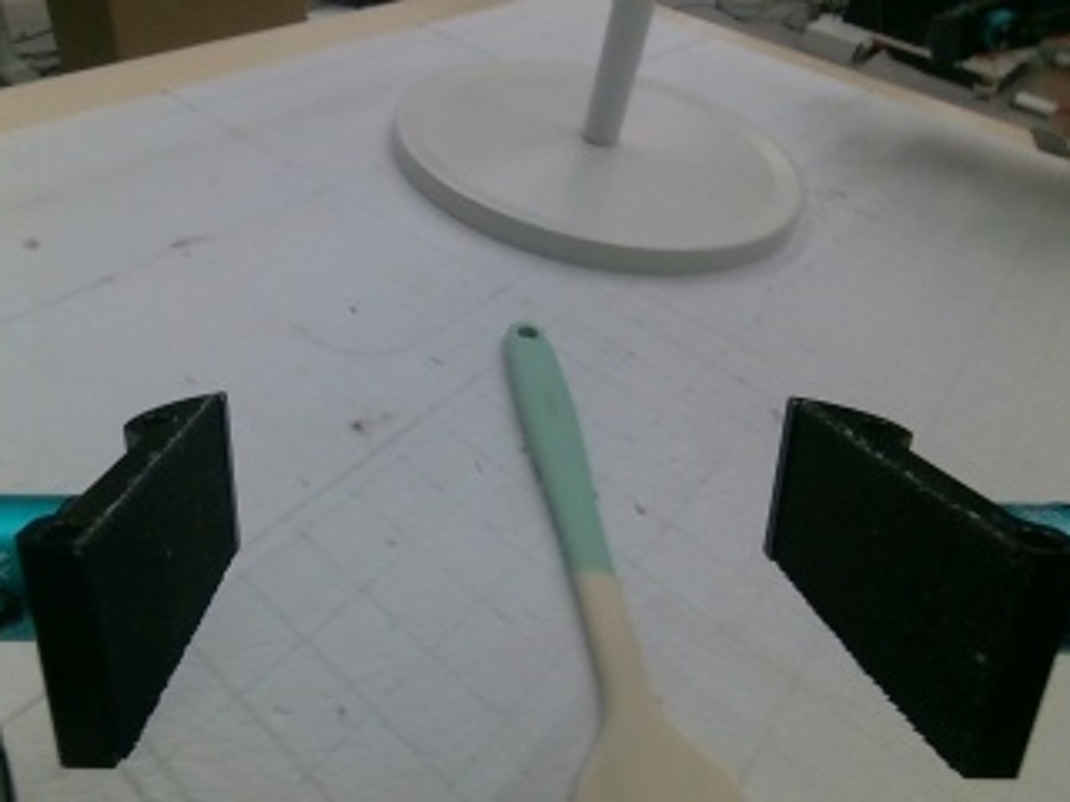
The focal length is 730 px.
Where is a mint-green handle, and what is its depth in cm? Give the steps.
Location: (536, 375)
Edge pixels: (531, 458), (583, 443)
Size in pixels = sqrt((583 - 531)^2 + (458 - 443)^2) = 54 px
Physical size: about 1.8 cm
Depth = focal length * physical size / size in pixels = 730 * 1.8 / 54 = 24.3 cm
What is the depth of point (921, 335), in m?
0.300
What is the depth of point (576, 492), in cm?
21.4
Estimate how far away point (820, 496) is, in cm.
9.3
